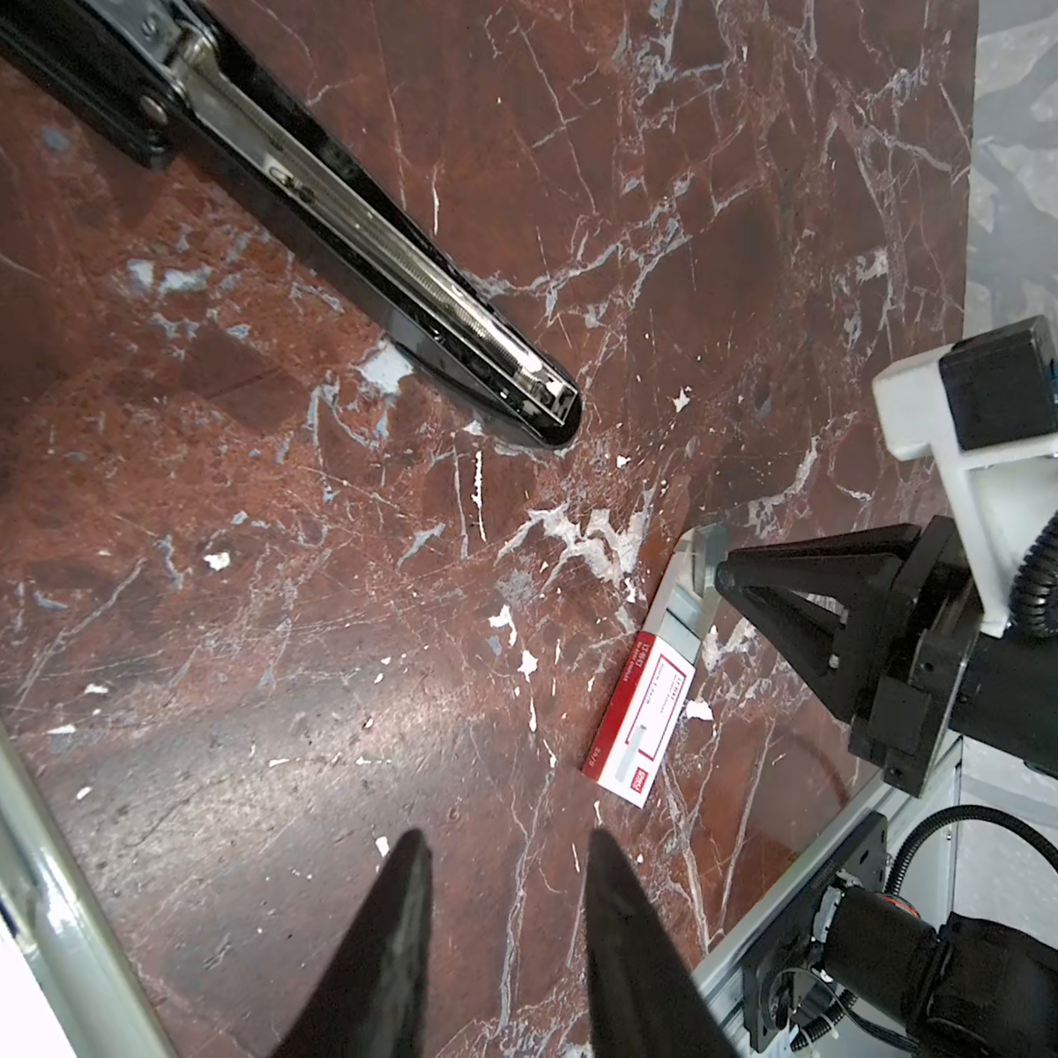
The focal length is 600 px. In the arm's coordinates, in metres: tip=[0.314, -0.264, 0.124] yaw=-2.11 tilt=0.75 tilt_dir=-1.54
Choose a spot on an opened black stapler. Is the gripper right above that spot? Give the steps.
Opened black stapler: pixel (396, 275)
Going straight down, the gripper lands at: (270, 676)
Offset right in the picture ≈ 0.030 m
Offset up in the picture ≈ 0.110 m
Picture right, in the arm's axes = (cos(yaw), sin(yaw)) = (cos(-2.11), sin(-2.11)) = (-0.513, -0.858)
Picture up, in the arm's axes = (-sin(yaw), cos(yaw)) = (0.858, -0.513)
Move = offset right * picture right + offset up * picture up = 0.030 * (-0.513, -0.858) + 0.110 * (0.858, -0.513) = (0.079, -0.082) m
Target = tip + move = (0.314, -0.264) + (0.079, -0.082) = (0.393, -0.346) m
Distance to move = sqrt(0.079^2 + (-0.082)^2) = 0.114 m
Lined up (within 0.02 m)? 0.114 >= 0.02, so no
